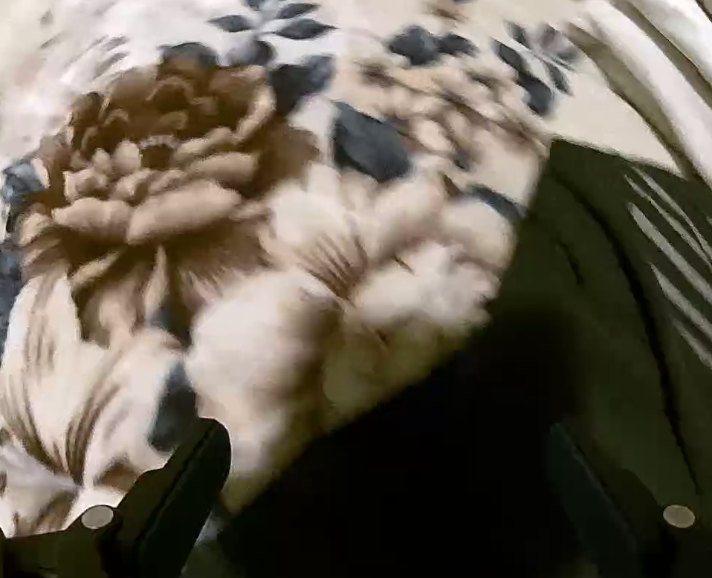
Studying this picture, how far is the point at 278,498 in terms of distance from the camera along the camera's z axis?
17.0 cm

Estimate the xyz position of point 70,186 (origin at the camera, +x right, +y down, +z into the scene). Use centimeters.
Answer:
(-14.2, -5.1, 19.2)

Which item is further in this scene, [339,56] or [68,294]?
[339,56]

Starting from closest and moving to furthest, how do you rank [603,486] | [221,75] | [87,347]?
[603,486] → [87,347] → [221,75]

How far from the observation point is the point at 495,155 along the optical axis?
227mm

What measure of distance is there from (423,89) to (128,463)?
0.232m

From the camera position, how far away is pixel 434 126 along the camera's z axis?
8.88 inches

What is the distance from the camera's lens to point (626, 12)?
22.6 centimetres

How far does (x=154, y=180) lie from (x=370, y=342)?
125 mm

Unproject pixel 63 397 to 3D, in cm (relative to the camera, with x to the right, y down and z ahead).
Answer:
(-12.8, 4.7, 16.7)

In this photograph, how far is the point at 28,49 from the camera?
0.694ft

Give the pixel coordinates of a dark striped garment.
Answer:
(680,312)

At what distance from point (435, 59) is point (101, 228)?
0.200m

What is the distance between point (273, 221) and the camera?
7.91 inches

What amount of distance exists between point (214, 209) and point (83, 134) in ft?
0.299

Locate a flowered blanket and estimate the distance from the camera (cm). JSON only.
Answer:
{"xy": [146, 208], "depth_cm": 19.4}

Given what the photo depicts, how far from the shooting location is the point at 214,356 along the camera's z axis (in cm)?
18.2

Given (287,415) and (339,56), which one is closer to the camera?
(287,415)

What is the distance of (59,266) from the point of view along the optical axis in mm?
182
